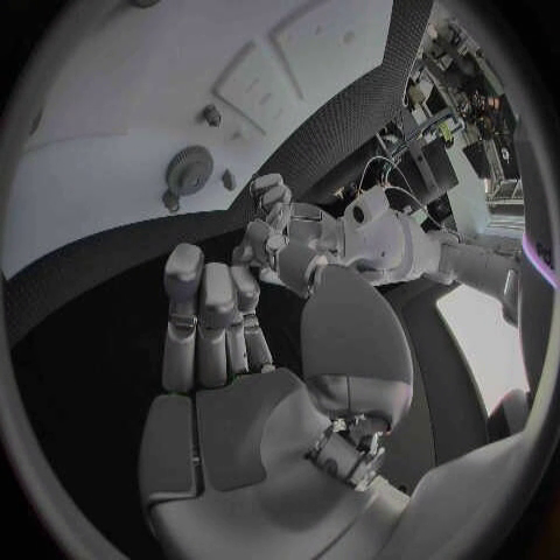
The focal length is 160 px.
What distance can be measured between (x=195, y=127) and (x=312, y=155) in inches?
13.24

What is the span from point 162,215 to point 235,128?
141 mm

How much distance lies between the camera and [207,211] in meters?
0.289

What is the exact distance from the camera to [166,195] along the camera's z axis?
162 mm

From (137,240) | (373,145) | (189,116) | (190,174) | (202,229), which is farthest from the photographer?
(373,145)

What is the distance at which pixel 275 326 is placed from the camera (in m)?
1.072

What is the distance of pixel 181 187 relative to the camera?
0.155 m

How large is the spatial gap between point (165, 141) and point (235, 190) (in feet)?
0.612

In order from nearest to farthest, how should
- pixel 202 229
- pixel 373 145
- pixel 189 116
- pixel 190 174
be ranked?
pixel 189 116 < pixel 190 174 < pixel 202 229 < pixel 373 145

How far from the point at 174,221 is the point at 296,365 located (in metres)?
1.055

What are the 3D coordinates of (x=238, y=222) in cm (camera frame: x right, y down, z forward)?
(-11.2, -14.2, 46.4)

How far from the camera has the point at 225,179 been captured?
0.714 feet

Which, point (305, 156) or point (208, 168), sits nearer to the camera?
point (208, 168)

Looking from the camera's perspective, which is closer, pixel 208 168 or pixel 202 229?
pixel 208 168

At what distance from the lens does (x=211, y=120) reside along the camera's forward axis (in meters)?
0.111

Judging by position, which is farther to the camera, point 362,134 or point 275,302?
point 275,302

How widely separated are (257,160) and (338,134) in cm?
25.2

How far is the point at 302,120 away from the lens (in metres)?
0.206

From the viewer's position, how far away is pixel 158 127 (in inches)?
3.53

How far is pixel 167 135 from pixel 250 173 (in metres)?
0.181

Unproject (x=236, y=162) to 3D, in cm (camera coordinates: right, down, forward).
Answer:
(-6.0, -14.5, 21.5)

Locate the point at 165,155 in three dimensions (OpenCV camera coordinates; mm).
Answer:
(-113, -102, 119)

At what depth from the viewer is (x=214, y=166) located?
188 mm
